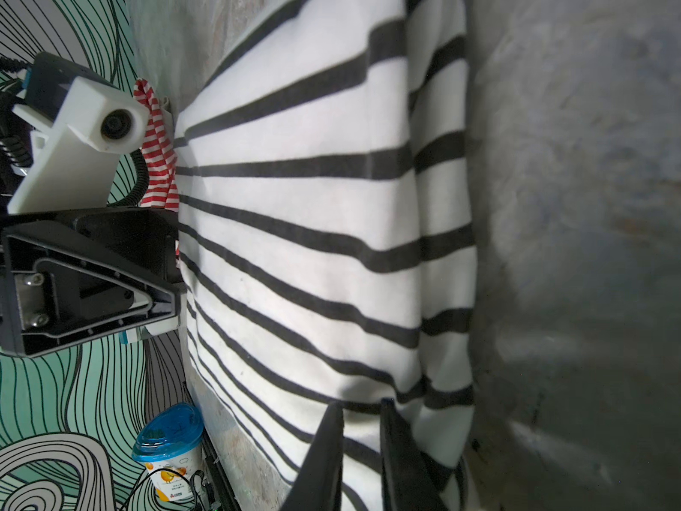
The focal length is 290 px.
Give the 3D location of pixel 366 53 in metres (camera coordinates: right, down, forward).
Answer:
(0.006, -0.040, 0.061)

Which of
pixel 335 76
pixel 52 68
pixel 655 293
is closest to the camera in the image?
pixel 655 293

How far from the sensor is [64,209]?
7.57 inches

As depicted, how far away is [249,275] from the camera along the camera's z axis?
0.432 ft

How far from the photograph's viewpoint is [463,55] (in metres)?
0.060

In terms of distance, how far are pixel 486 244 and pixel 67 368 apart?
698 millimetres

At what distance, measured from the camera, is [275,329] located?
0.408 feet

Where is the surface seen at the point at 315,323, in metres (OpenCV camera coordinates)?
(-0.008, 0.023, 0.103)

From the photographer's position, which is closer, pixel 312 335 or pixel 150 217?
pixel 312 335

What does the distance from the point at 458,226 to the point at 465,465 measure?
64mm

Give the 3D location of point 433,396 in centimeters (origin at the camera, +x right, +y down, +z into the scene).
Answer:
(2.5, 3.5, 7.5)

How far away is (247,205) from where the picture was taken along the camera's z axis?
11.6cm

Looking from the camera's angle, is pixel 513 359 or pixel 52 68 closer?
pixel 513 359

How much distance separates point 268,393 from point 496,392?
10.6 cm

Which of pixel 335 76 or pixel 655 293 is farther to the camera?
pixel 335 76

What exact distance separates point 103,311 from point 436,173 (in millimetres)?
200

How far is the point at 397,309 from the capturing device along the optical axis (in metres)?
0.074

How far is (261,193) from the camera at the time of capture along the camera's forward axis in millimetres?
103

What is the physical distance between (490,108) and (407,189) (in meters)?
0.024

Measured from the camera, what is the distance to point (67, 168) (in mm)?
181

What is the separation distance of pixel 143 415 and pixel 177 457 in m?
0.194

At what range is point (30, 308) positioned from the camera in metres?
0.161

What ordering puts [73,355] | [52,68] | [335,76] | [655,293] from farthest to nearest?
[73,355], [52,68], [335,76], [655,293]
